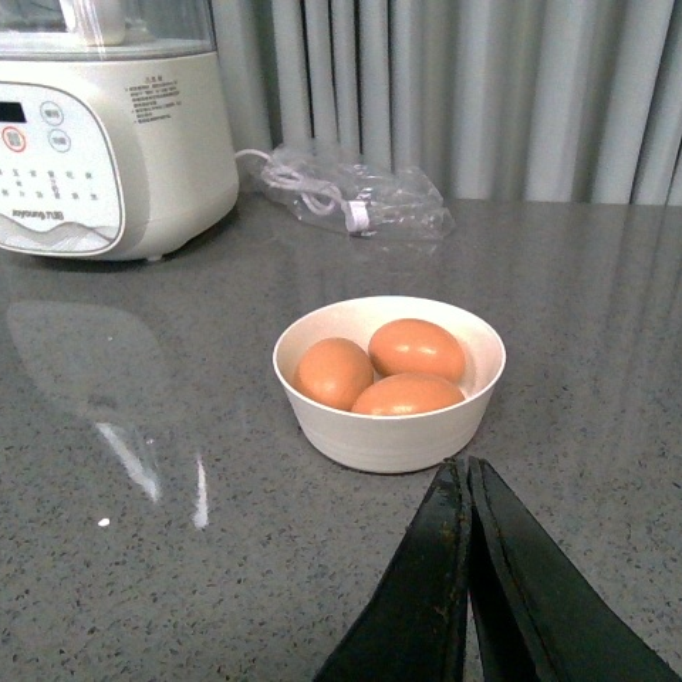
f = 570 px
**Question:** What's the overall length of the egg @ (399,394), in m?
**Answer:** The overall length of the egg @ (399,394) works out to 0.048 m.

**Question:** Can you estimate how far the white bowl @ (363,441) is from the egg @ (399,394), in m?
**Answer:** The distance from the egg @ (399,394) to the white bowl @ (363,441) is 0.028 m.

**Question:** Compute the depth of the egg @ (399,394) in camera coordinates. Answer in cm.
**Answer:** The camera is separated from the egg @ (399,394) by 26.4 cm.

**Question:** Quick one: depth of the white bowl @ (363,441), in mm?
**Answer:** The white bowl @ (363,441) has a depth from the camera of 256 mm.

